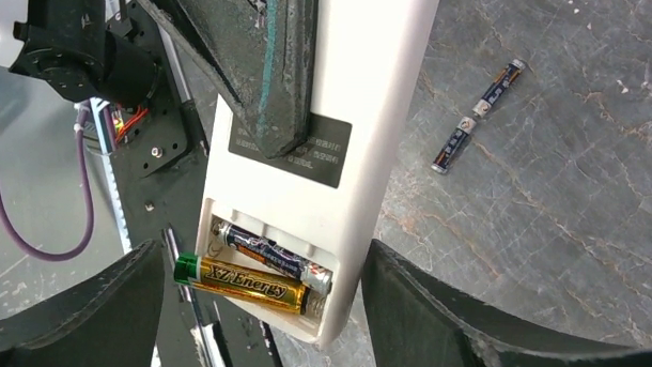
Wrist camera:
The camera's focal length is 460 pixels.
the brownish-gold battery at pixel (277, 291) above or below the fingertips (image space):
Below.
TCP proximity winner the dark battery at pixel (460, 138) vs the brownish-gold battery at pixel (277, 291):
The brownish-gold battery.
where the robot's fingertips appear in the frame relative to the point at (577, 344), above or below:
Above.
